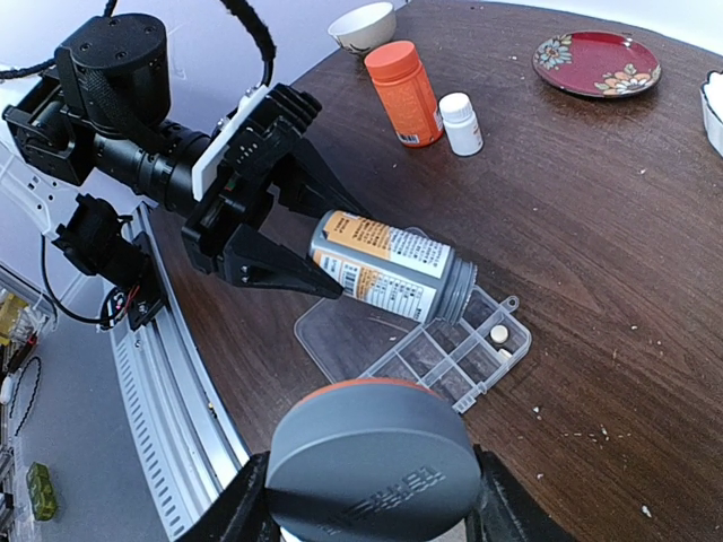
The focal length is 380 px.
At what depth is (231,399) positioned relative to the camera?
0.322m

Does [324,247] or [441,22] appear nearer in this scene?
[324,247]

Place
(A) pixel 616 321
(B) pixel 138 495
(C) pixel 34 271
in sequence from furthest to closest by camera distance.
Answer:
(C) pixel 34 271 → (B) pixel 138 495 → (A) pixel 616 321

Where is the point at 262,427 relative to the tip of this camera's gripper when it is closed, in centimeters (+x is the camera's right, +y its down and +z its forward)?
(-8.9, 7.9, 20.2)

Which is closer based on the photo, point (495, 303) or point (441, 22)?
point (495, 303)

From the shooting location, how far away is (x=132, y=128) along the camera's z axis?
0.185 meters

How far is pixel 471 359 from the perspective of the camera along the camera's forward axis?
25.3cm

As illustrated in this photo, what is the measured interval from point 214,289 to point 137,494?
24.7 cm

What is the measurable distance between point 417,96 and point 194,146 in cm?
22.2

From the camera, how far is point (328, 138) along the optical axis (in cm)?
48.0

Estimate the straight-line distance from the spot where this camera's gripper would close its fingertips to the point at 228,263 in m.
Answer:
0.162

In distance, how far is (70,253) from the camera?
1.220ft

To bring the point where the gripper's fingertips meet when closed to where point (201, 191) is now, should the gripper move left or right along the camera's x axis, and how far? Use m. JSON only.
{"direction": "left", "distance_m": 0.097}

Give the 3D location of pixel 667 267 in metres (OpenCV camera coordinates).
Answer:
(0.225, -0.001, 0.227)

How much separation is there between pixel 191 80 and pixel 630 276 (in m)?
0.701

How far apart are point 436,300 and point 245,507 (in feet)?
0.563

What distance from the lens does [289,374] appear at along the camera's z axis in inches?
12.34

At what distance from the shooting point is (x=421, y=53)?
52.1cm

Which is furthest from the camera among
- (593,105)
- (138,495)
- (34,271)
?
(34,271)

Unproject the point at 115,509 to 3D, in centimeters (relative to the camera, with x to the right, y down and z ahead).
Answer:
(-27.4, 26.3, 29.7)

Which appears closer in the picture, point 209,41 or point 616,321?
point 616,321

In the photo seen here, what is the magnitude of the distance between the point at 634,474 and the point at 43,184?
1.988 feet

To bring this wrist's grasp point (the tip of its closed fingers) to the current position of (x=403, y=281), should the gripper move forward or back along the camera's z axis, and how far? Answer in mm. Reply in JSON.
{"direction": "forward", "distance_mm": 132}

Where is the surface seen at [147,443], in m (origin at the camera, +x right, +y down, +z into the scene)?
(-0.232, 0.185, 0.330)

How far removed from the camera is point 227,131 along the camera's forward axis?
16.2cm

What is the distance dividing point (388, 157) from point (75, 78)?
0.318m

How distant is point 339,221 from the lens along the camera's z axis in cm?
23.8
